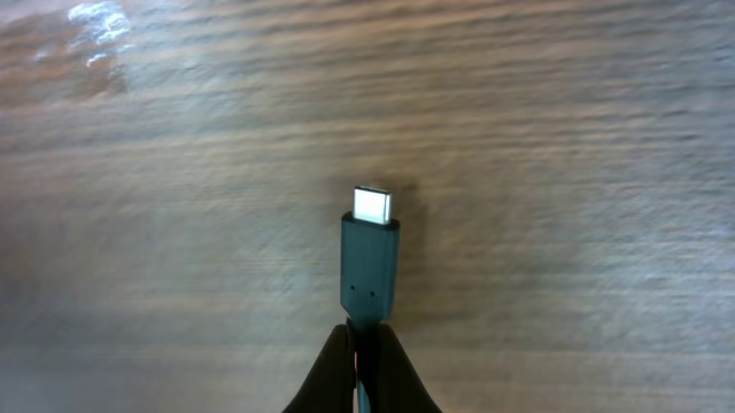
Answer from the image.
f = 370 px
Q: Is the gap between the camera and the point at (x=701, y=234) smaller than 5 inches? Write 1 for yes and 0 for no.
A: 1
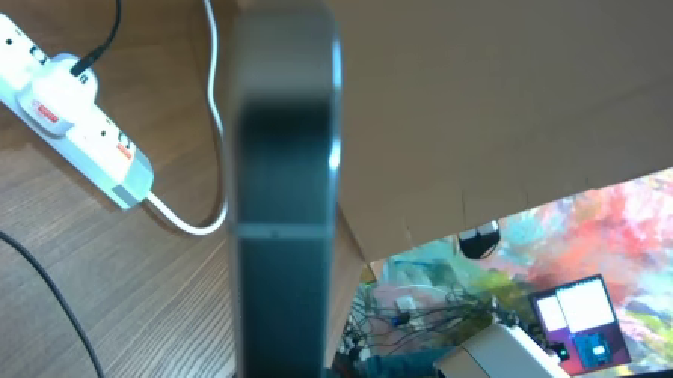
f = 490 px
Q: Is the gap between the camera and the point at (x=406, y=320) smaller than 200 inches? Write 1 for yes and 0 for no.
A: 1
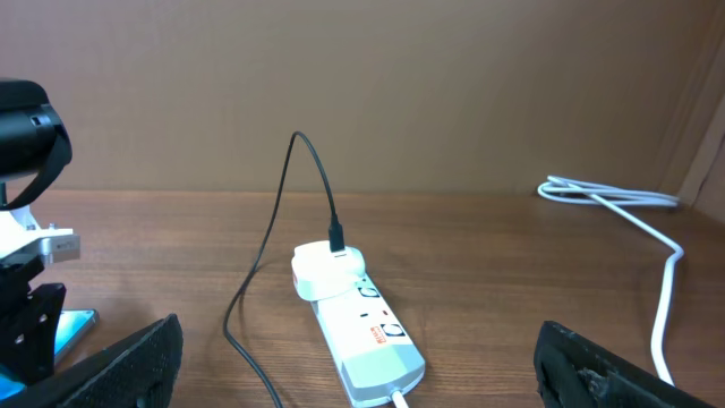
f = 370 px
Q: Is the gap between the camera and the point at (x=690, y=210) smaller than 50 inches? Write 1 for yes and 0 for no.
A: 1
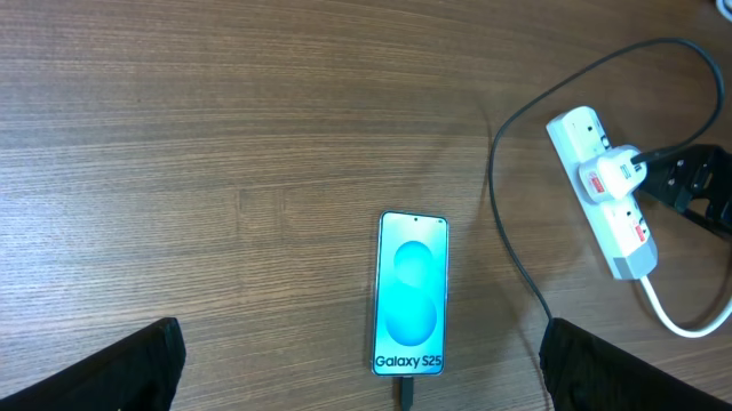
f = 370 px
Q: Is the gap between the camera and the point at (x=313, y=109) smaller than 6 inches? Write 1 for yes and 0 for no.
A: 0
